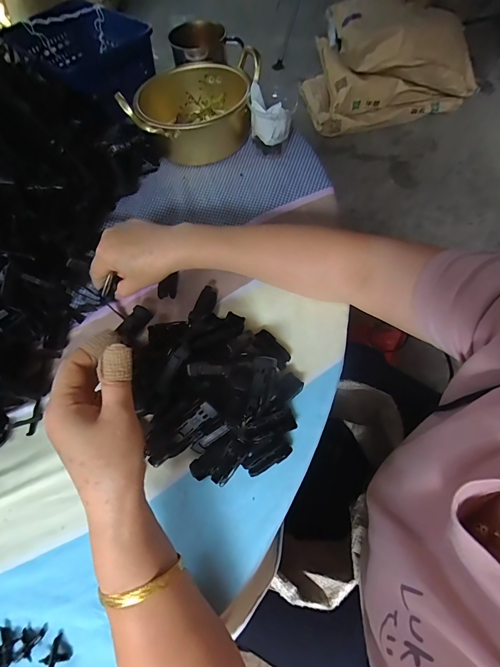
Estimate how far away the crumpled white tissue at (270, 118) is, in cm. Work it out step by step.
Endpoints: (258, 84), (264, 145)
Actual size ≈ 8.5 cm
Size in the image = √((264 − 258)² + (145 − 84)²) = 61 px
Focal length ≈ 340 px
Depth = focal length × actual size / size in the image = 340 × 8.5 / 61 = 47.4 cm
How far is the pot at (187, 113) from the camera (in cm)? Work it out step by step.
Endpoints: (117, 103), (260, 56)
Actual size ≈ 22.9 cm
Size in the image = √((260 − 117)² + (103 − 56)²) = 151 px
Depth = focal length × actual size / size in the image = 340 × 22.9 / 151 = 51.6 cm
